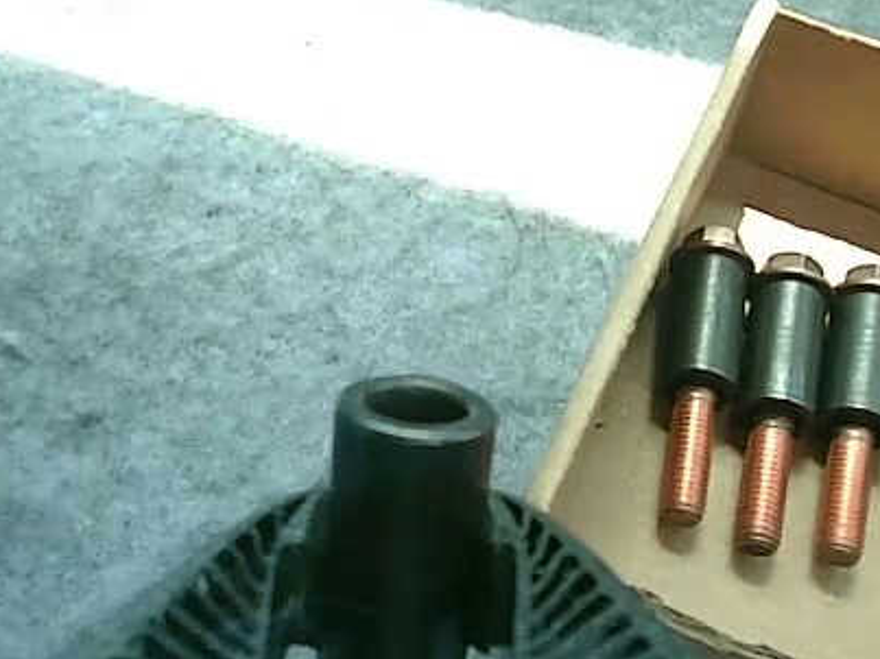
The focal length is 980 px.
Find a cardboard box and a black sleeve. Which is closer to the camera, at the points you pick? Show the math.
Cardboard box: at (865, 134), depth ≈ 25.6 cm
Black sleeve: at (409, 529), depth ≈ 10.9 cm
Comparison: 10.9 < 25.6
Closer: black sleeve
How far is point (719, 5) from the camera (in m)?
0.32
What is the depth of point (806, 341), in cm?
22.7
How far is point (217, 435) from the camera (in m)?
0.22
